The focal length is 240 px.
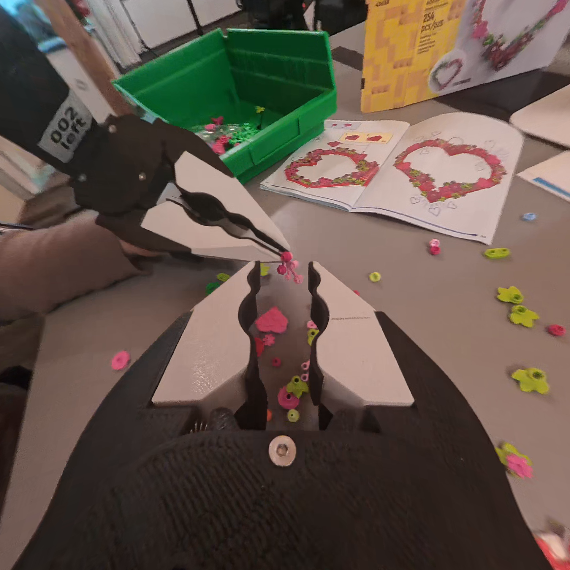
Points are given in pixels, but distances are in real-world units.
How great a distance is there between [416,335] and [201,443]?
0.550ft

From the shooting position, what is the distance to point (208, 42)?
41.6 centimetres

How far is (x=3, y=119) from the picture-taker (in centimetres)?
11.1

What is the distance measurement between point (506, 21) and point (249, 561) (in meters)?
0.50

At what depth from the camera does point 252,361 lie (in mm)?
74

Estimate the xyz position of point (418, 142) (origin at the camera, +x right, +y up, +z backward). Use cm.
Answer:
(15.2, 16.3, -27.3)

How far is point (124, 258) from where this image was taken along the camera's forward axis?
25.1cm

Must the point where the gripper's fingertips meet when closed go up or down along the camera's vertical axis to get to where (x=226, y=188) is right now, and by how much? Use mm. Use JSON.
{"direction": "up", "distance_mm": 53}

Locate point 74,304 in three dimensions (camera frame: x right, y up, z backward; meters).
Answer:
(-0.239, -0.022, -0.272)

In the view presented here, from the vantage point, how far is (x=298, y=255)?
24.0 centimetres

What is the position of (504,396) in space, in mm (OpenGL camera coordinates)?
(133, -67, -144)

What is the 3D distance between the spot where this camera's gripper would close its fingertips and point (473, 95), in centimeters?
38.6

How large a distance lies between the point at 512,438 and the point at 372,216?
195 mm

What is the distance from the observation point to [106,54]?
2922 mm

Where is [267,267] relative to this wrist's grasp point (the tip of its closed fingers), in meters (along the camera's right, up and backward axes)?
(-0.017, 0.003, -0.080)

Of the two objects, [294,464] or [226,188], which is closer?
[294,464]

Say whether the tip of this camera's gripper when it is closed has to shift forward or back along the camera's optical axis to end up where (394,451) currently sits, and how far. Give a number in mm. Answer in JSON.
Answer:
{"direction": "back", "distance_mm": 103}

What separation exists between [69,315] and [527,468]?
0.39 m

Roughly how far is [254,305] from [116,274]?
229 mm

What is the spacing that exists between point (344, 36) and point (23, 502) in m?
0.90

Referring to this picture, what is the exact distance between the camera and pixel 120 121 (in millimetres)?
167

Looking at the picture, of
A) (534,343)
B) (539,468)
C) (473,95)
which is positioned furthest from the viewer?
(473,95)

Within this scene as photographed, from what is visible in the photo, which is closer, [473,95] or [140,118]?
[140,118]

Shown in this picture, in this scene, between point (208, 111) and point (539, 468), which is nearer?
point (539, 468)

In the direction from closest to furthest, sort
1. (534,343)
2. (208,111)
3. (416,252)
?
(534,343) < (416,252) < (208,111)

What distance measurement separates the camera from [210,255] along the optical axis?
0.548 ft

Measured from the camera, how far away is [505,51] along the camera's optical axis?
0.989ft
